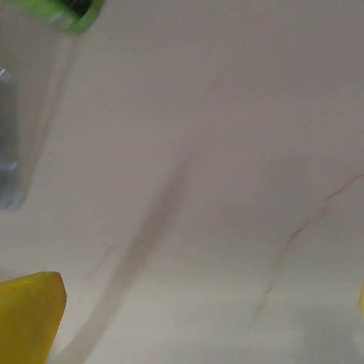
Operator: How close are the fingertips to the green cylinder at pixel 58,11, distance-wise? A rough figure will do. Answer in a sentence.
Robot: Measured at the fingertips, my distance to the green cylinder at pixel 58,11 is 7 inches.
